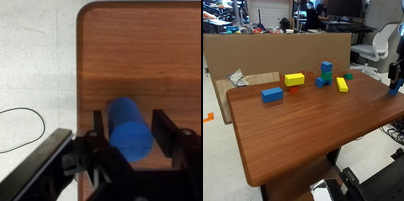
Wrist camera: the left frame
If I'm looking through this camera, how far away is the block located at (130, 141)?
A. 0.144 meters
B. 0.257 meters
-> A
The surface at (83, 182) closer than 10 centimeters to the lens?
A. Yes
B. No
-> B
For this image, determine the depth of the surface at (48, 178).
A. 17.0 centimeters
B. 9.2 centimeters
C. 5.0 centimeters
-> B
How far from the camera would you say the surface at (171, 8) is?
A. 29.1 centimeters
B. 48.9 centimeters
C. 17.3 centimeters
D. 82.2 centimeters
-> C
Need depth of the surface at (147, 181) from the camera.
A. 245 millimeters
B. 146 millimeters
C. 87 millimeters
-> C
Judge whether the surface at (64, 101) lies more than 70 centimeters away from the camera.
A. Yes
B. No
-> A
